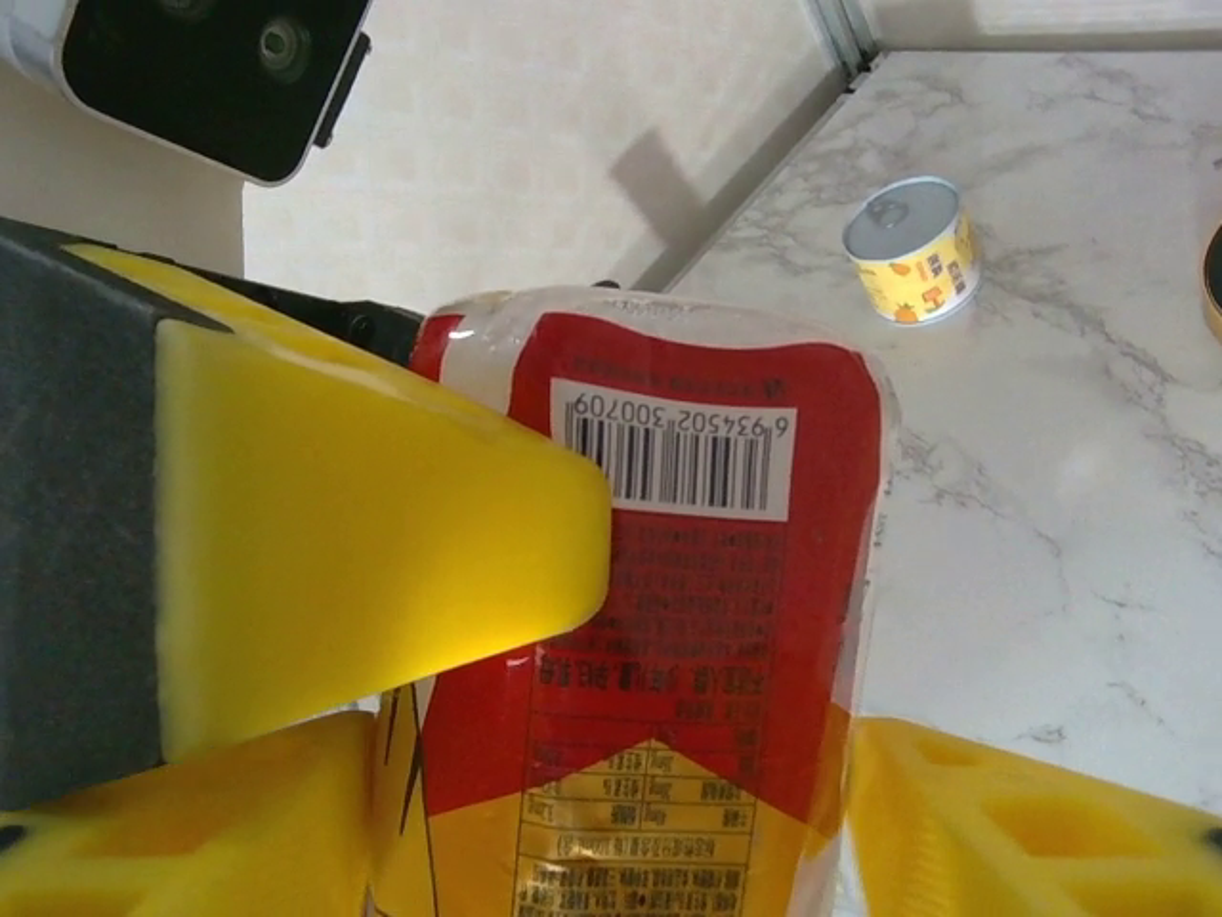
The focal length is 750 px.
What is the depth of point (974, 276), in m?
0.490
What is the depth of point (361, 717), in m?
0.089
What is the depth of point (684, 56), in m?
0.682
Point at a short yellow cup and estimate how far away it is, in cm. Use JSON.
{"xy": [915, 251], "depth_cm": 46.0}
